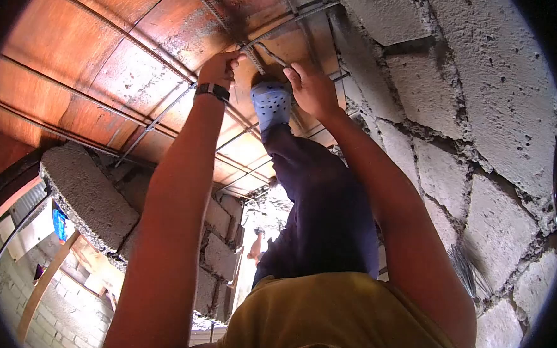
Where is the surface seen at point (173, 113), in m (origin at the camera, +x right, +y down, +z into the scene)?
(-0.320, -0.188, 0.514)

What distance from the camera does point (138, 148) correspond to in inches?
21.87

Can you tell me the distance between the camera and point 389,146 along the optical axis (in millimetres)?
624

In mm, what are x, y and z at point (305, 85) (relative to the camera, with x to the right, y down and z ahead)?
(56, -177, 359)

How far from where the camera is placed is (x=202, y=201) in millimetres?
271

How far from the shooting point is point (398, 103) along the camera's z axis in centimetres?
40.0

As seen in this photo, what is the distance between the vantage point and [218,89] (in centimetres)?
31.7

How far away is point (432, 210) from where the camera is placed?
475 millimetres

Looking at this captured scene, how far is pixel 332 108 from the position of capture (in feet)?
1.206

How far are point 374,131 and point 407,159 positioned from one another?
220 mm

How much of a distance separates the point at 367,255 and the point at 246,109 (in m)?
0.566

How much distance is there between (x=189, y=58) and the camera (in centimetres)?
38.5

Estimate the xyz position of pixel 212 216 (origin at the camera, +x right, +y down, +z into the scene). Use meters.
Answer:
(-0.322, 0.206, 0.893)

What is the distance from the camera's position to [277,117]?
612mm

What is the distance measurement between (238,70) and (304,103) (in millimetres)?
250
